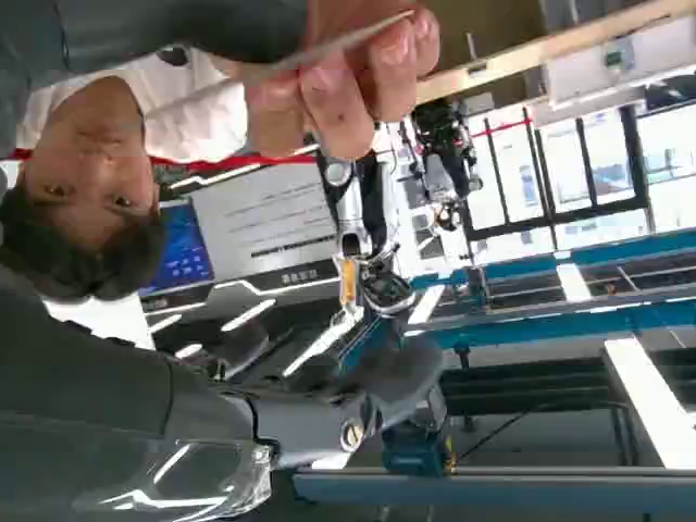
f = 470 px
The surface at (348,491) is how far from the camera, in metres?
2.4 meters

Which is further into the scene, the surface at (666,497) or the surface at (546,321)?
the surface at (546,321)

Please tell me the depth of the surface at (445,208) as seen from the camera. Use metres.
4.4 meters

